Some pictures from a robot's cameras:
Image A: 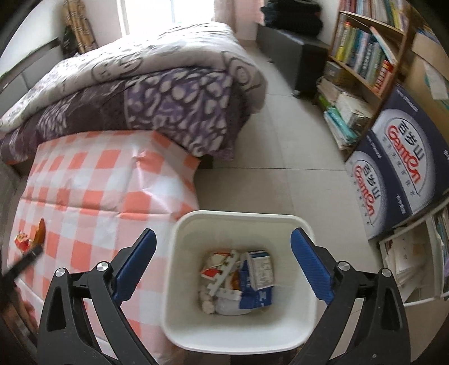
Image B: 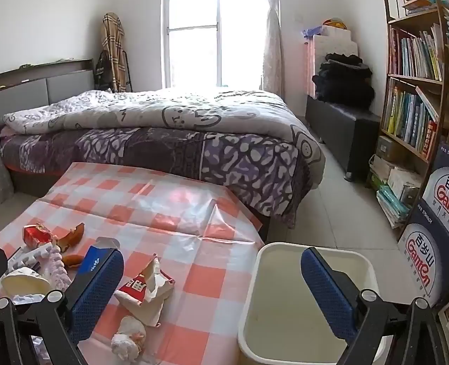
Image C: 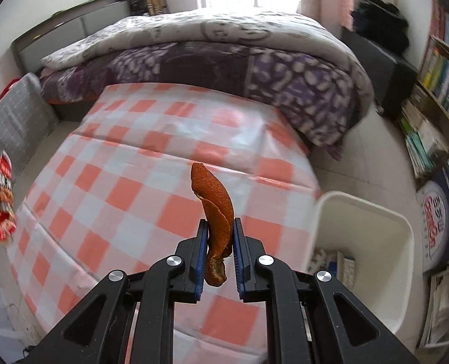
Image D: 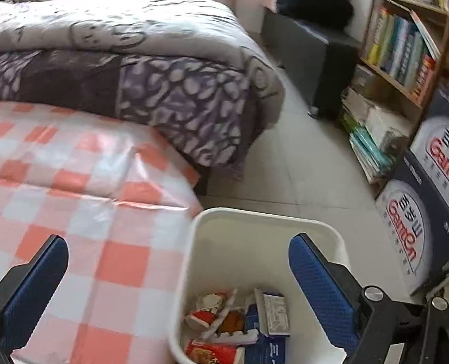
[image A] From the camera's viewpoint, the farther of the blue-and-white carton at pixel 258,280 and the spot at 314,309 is the blue-and-white carton at pixel 258,280.
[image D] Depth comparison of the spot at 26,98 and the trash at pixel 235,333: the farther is the spot at 26,98.
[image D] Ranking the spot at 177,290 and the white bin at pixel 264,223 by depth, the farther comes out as the white bin at pixel 264,223.
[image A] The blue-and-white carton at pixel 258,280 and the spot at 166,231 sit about 9.8 inches from each other.
